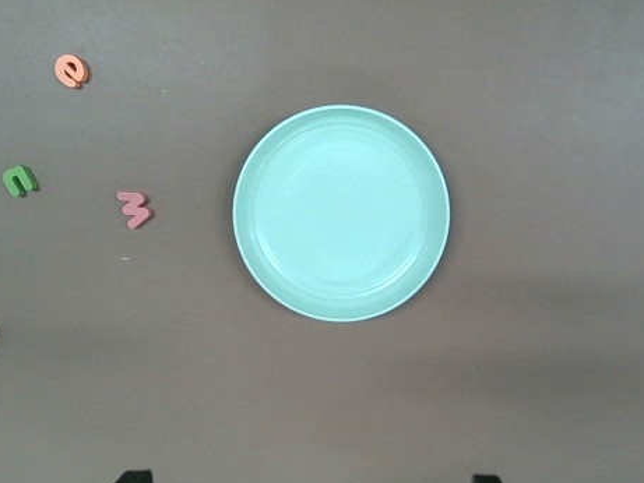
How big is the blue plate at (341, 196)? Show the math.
True span ≈ 19.7 cm
Edges: (233, 213), (449, 213)
Span in pixels = 449 - 233 = 216 px
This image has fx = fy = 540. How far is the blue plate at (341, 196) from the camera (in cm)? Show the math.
Depth = focal length × true span / span in pixels = 540 × 19.7 / 216 = 49.2 cm
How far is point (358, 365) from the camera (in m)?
0.558
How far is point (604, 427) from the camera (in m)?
0.576
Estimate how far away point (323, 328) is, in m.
0.548
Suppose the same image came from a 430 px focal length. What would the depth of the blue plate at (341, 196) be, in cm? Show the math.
Depth = focal length × true span / span in pixels = 430 × 19.7 / 216 = 39.2 cm
